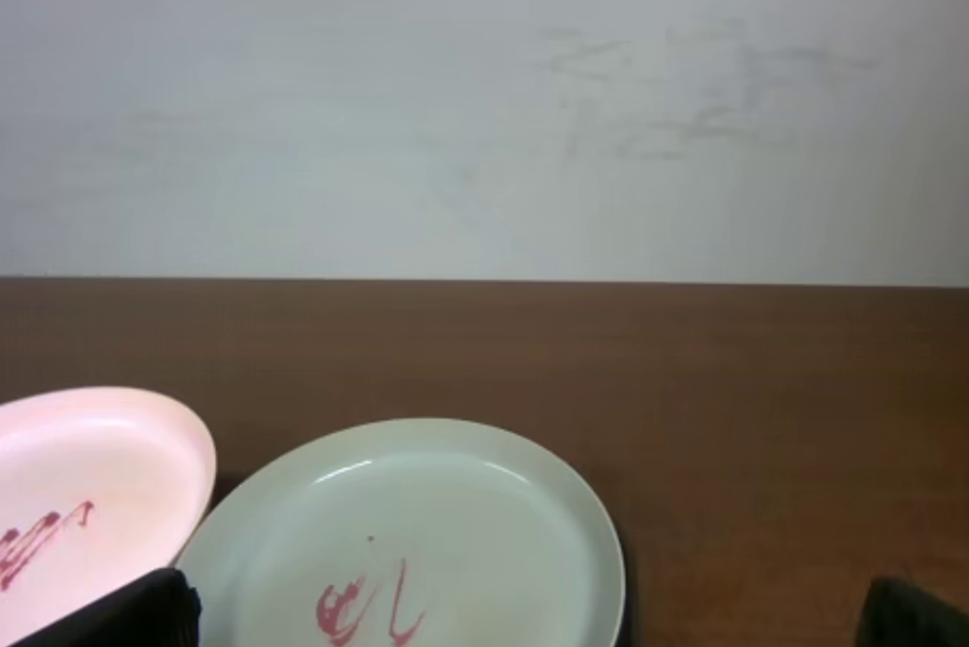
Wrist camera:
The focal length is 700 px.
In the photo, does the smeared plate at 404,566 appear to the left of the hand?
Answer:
Yes
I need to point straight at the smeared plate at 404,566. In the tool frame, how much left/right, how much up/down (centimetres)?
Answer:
5.6 left and 15.1 down
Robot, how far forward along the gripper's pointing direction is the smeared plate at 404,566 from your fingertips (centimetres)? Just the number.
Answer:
17.8
